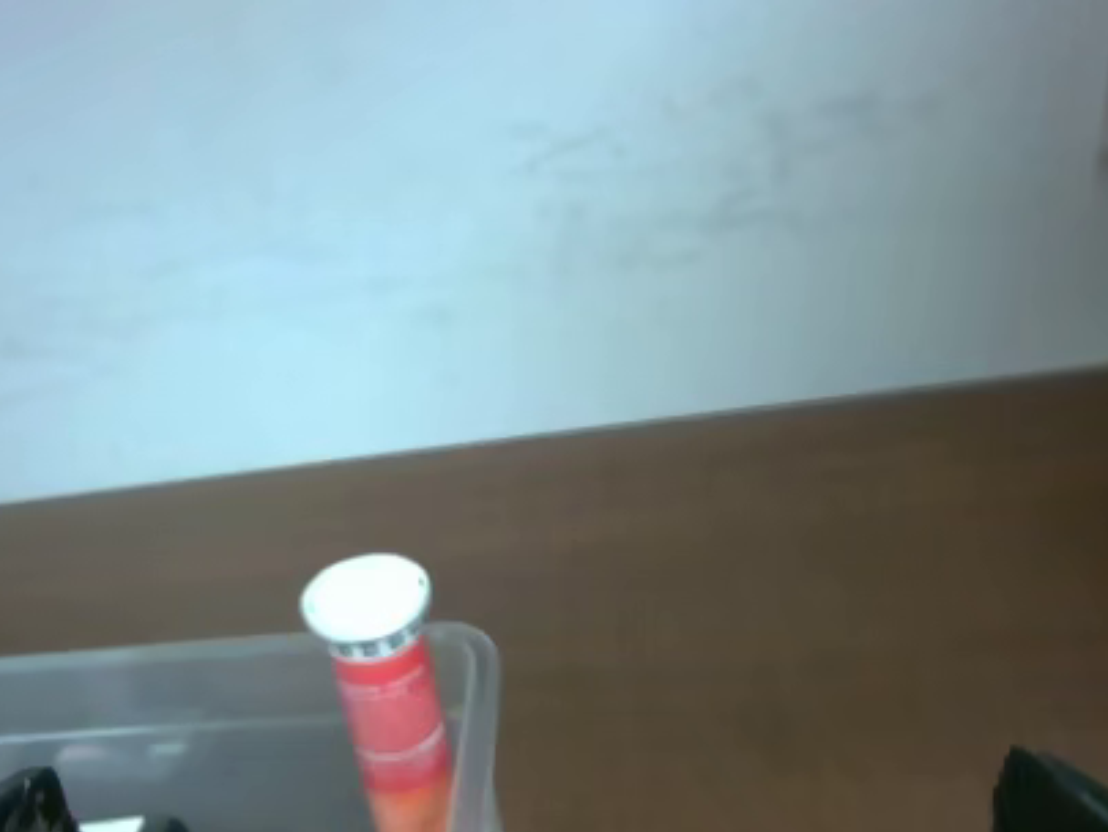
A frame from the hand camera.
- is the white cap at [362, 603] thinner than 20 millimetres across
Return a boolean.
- False
